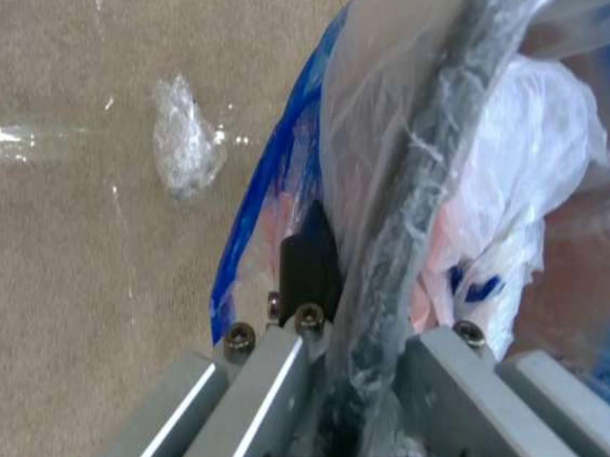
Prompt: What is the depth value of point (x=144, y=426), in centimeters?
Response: approximately 7.2 centimeters

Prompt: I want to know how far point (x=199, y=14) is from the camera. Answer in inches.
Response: approximately 18.4 inches

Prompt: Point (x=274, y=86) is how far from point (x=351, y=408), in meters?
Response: approximately 0.454 meters

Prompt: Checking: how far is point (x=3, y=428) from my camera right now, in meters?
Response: approximately 0.390 meters

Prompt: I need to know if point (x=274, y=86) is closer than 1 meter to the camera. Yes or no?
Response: yes

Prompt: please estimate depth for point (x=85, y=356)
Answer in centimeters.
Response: approximately 42.0 centimeters

